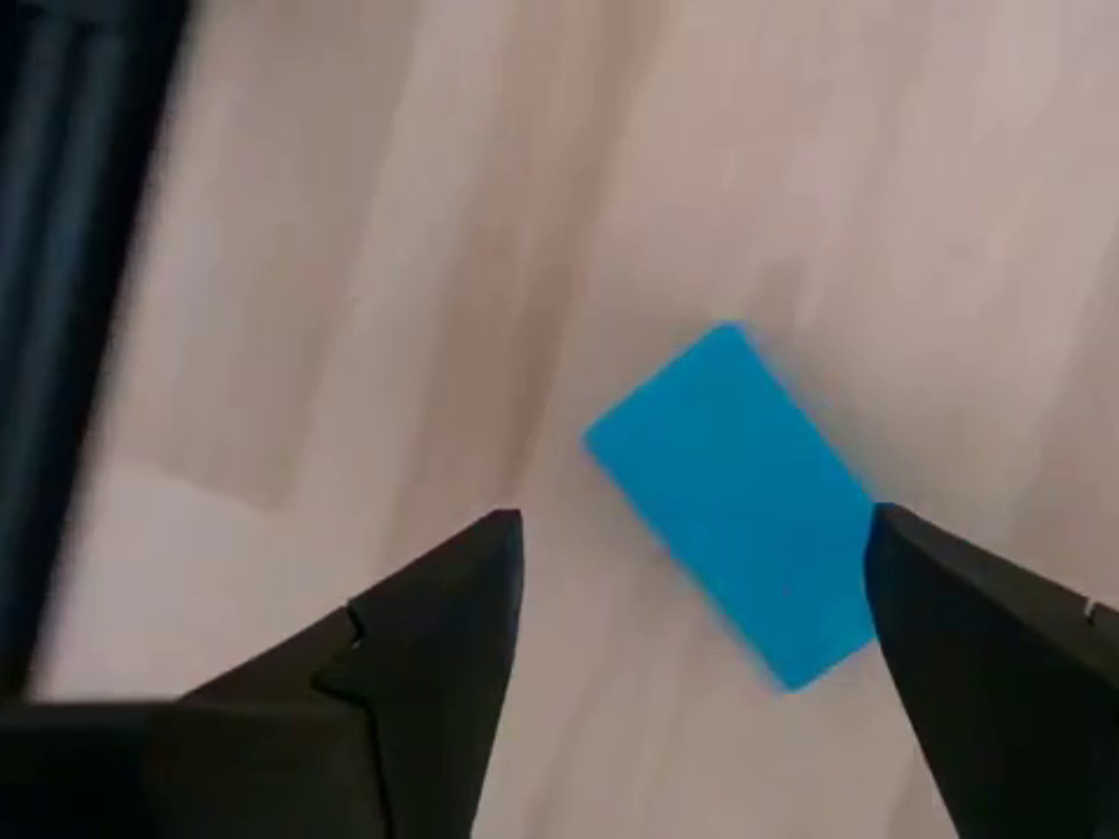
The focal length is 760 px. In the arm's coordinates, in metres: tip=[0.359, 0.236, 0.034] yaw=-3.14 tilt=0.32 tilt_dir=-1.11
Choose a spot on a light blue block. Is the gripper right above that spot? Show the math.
Light blue block: pixel (730, 473)
Going straight down, the gripper lands at: (711, 504)
Offset right in the image ≈ 0.003 m
Offset up in the image ≈ 0.005 m
Image right, in the arm's axes = (cos(yaw), sin(yaw)) = (cos(-3.14), sin(-3.14)) = (-1.000, -0.002)
Image up, in the arm's axes = (-sin(yaw), cos(yaw)) = (0.002, -1.000)
Move = offset right × image right + offset up × image up = 0.003 × (-1.000, -0.002) + 0.005 × (0.002, -1.000) = (-0.003, -0.005) m
Target = tip + move = (0.359, 0.236) + (-0.003, -0.005) = (0.356, 0.231) m
Length of the move = √((-0.003)² + (-0.005)²) = 0.006 m
Lined up (within 0.02 m)? 0.006 < 0.02, so yes
